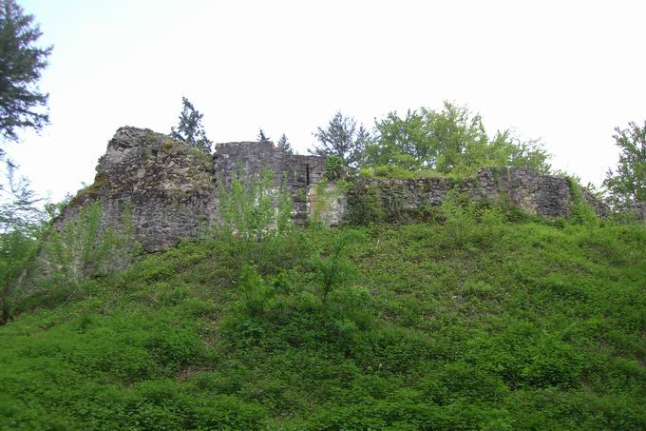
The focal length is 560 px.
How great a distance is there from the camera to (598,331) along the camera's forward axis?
26.7 feet

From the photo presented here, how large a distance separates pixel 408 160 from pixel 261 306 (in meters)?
14.5

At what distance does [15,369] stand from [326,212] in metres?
7.36

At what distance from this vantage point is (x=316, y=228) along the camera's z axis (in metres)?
11.9

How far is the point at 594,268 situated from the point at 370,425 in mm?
6499

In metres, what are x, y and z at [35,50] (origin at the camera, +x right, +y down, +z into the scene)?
(-8.63, -4.93, 16.91)

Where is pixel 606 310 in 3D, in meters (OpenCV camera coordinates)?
(4.39, 1.47, 8.73)

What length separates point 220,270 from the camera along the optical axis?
10234 millimetres

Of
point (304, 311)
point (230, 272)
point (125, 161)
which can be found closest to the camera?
point (304, 311)

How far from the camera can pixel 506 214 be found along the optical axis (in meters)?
13.2

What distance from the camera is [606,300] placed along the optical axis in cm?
905

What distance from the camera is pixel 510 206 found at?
43.9 feet

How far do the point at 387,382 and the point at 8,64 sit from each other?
15.4m

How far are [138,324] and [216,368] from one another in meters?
1.74

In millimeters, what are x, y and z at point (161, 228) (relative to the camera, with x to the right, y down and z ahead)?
(-3493, 287, 12148)

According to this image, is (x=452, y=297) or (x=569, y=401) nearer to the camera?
(x=569, y=401)

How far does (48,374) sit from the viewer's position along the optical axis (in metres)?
6.52

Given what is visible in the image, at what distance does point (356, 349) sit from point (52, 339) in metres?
4.13

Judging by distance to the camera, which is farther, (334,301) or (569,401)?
(334,301)

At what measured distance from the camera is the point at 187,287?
976 centimetres

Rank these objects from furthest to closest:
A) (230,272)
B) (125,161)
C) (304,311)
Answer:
1. (125,161)
2. (230,272)
3. (304,311)

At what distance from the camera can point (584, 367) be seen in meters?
7.20
